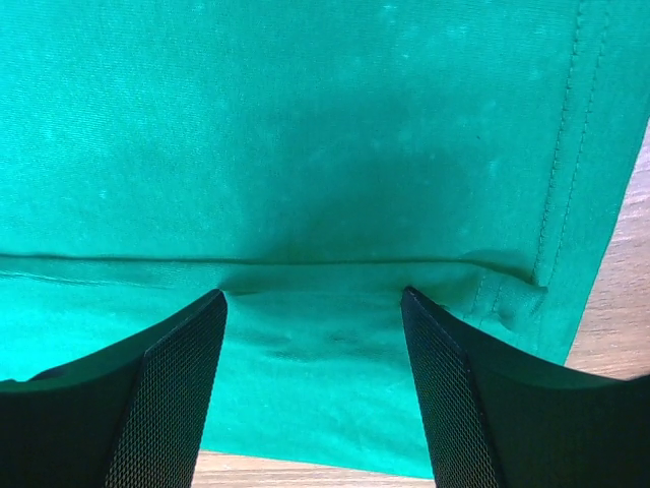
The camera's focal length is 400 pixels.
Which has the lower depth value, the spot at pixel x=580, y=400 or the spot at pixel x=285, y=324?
the spot at pixel x=580, y=400
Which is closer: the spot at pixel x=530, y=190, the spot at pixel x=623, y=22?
the spot at pixel x=623, y=22
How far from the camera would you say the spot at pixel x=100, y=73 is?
about 12.1 cm
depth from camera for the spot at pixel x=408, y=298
about 13.9 cm
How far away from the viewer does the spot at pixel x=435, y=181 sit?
about 12.7 cm
